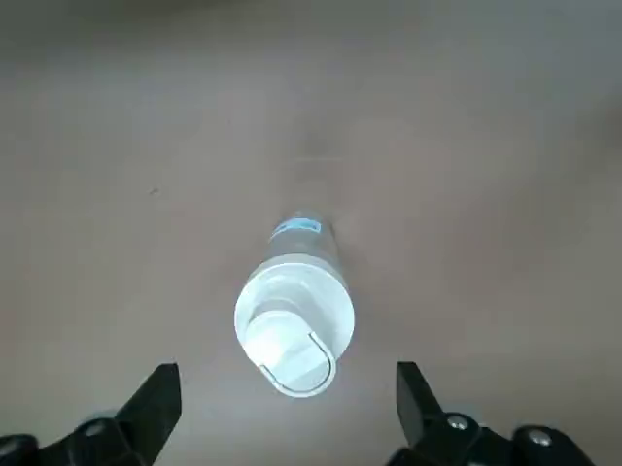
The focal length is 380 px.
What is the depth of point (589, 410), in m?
0.442
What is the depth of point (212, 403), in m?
0.441
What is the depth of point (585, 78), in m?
0.375
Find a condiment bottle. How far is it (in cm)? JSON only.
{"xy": [294, 320], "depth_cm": 15.2}
